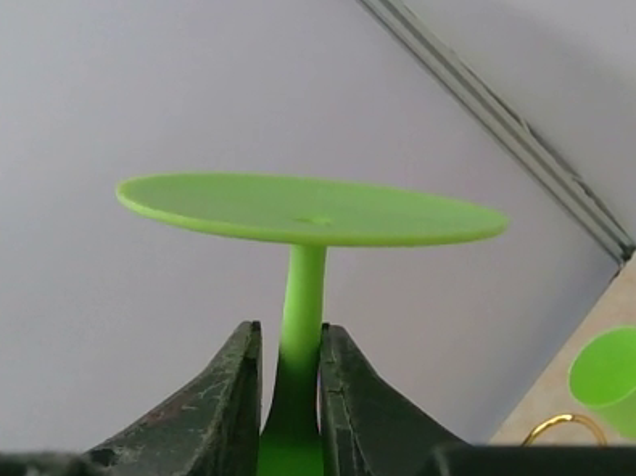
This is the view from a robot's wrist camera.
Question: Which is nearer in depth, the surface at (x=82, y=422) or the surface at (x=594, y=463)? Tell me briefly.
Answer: Looks like the surface at (x=594, y=463).

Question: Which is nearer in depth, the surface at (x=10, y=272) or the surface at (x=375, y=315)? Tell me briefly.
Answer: Looks like the surface at (x=10, y=272).

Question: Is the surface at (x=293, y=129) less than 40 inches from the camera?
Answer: Yep.

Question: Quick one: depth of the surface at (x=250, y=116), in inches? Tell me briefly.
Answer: Estimated at 32.0 inches.

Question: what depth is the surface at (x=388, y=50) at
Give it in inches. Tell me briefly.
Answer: Close to 33.4 inches.

